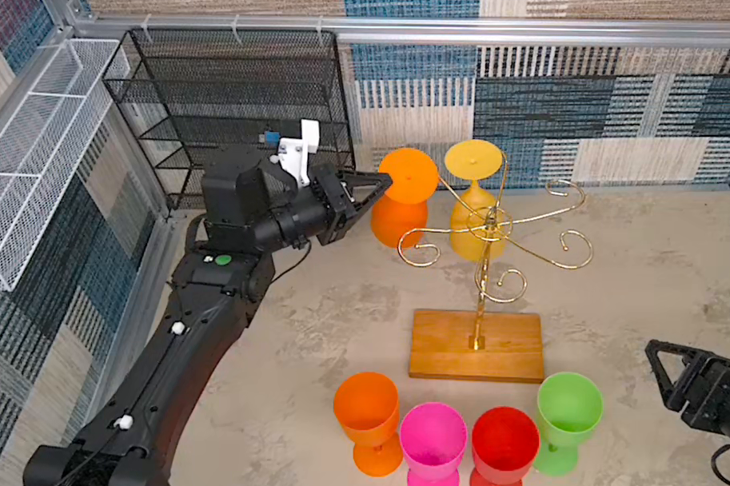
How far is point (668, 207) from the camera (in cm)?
121.7
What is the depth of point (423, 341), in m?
1.007
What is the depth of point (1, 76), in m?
0.814
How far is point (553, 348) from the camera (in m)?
1.016
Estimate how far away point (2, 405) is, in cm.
80.4
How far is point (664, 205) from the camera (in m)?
1.227
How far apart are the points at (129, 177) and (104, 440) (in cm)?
83.3
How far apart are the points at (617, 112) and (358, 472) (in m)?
0.789
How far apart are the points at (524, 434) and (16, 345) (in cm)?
69.8
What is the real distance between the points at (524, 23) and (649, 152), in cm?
40.5
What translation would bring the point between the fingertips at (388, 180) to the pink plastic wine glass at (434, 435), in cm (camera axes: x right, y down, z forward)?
5.8, 33.5, 6.8
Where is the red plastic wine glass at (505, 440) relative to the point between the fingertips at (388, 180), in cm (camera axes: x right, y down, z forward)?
14.9, 33.0, 3.1
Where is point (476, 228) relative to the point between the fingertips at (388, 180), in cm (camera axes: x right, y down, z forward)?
11.0, 5.9, 0.4
